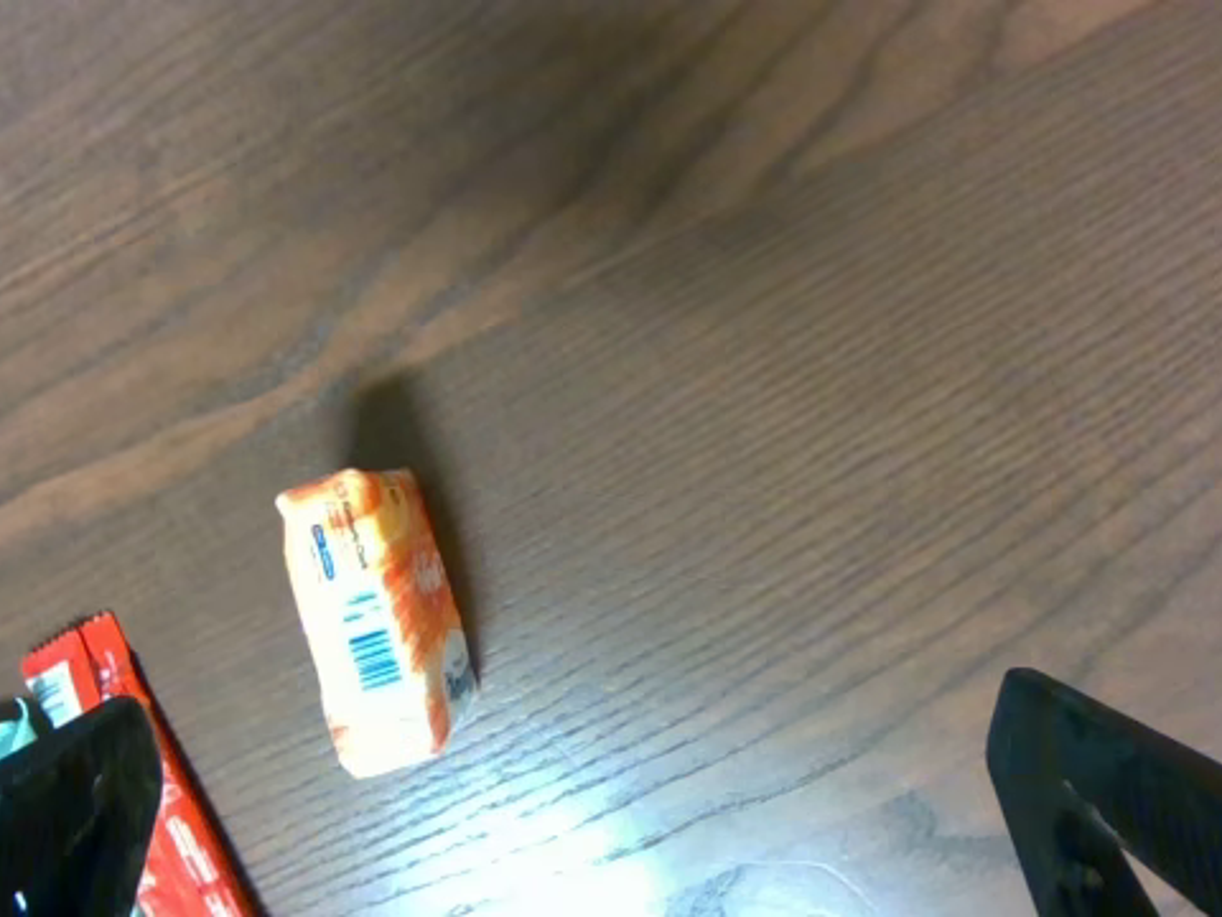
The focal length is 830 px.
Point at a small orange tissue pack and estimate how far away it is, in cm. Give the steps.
Position in the image: (378, 612)
Edges: (341, 472), (417, 760)
Apparent span = sqrt((417 - 341)**2 + (760 - 472)**2) = 298 px
True span ~ 7.4 cm
Depth = focal length * true span / apparent span = 830 * 7.4 / 298 = 20.6 cm
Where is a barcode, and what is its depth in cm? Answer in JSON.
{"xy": [49, 686], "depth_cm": 26.3}
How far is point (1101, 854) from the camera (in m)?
0.08
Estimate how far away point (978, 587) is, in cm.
24.2
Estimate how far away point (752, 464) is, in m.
0.25
